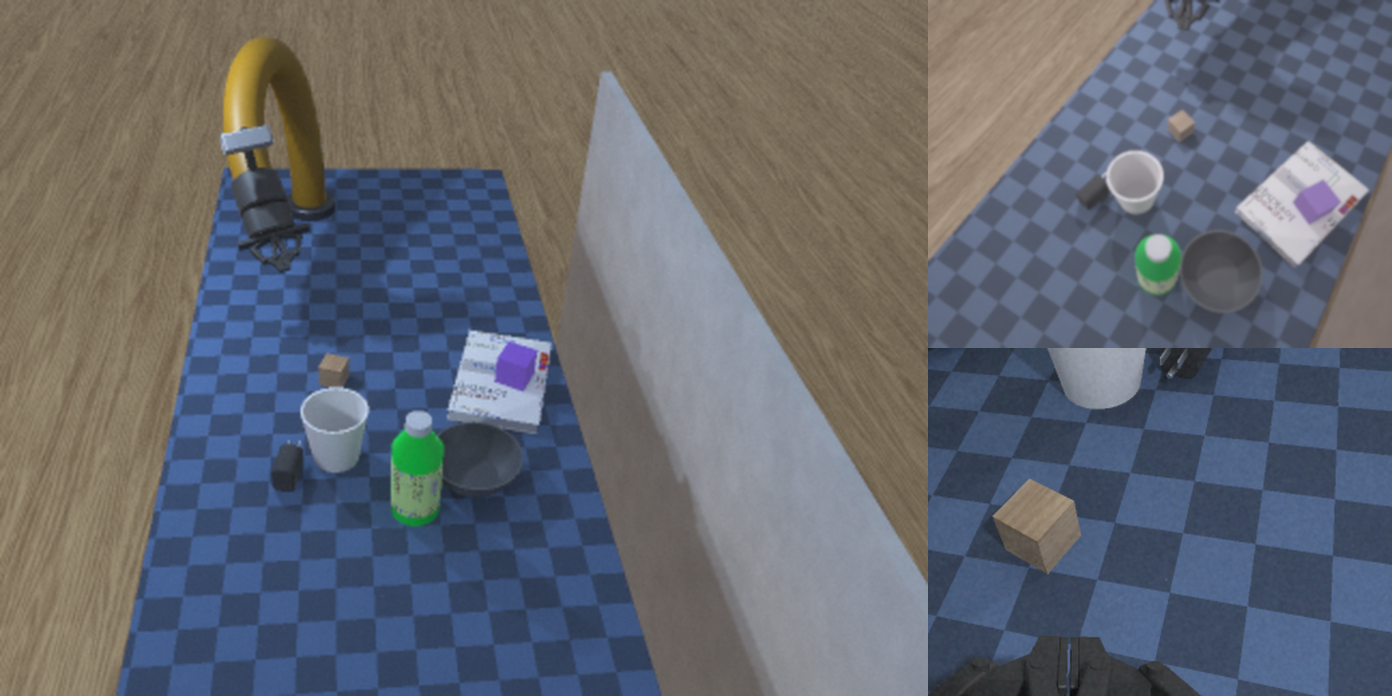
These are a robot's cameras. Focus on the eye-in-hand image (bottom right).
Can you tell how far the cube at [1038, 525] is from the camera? About 11.7 inches
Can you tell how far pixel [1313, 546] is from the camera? About 12.9 inches
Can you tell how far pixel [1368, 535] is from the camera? About 13.1 inches
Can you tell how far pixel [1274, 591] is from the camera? About 12.2 inches
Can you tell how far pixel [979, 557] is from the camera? About 12.8 inches
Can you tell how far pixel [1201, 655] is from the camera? About 11.3 inches
